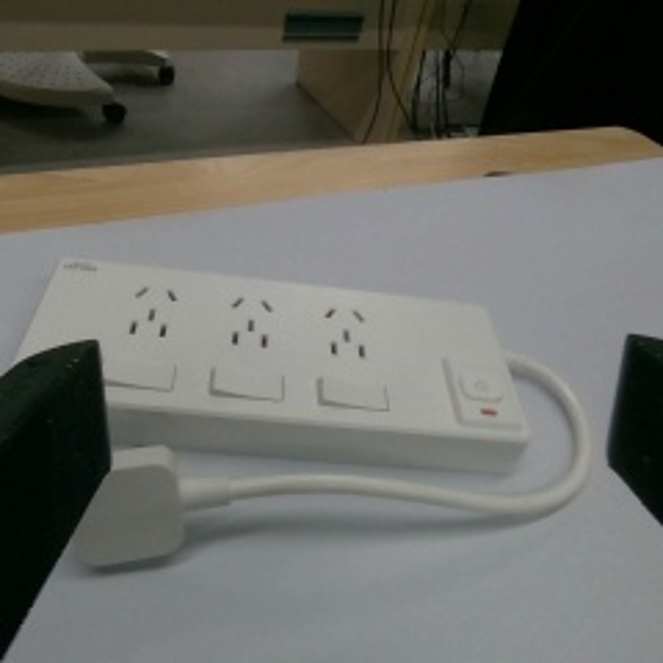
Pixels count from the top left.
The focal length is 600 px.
- camera to the power strip at <261, 366> distance pls
Give it in mm. Format: JSON
- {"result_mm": 254}
- I need the length of the power strip at <261, 366>. Give it in mm. Format: JSON
- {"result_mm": 210}
